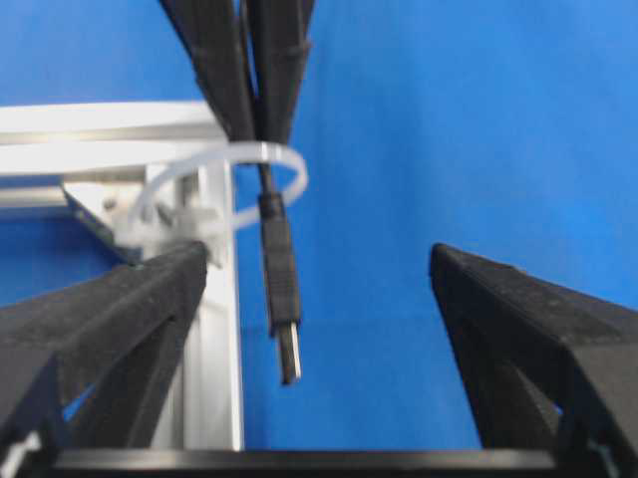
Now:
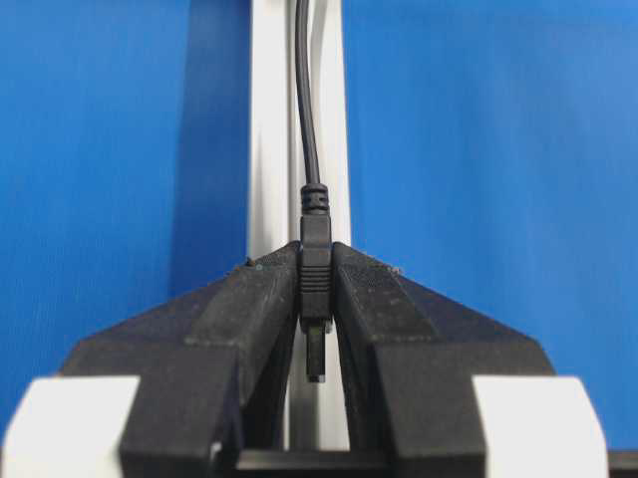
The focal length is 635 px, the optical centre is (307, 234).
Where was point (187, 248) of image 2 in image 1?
out of view
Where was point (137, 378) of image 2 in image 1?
out of view
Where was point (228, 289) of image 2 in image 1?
on the gripper
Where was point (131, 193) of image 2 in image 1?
out of view
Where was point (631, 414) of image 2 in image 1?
out of view
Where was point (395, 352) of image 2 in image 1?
on the gripper
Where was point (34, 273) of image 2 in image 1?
out of view
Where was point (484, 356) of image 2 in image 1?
on the gripper
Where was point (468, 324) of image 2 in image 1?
on the gripper
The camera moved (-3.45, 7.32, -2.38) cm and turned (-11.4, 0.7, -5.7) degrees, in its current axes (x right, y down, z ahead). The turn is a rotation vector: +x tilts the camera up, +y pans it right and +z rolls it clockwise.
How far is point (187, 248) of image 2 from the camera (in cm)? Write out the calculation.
Same point in image 1: out of view, so can't triangulate
Depth by eye ~ 20.2 cm
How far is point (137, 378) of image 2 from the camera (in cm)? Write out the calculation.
Same point in image 1: out of view, so can't triangulate
Depth by eye ~ 7.0 cm
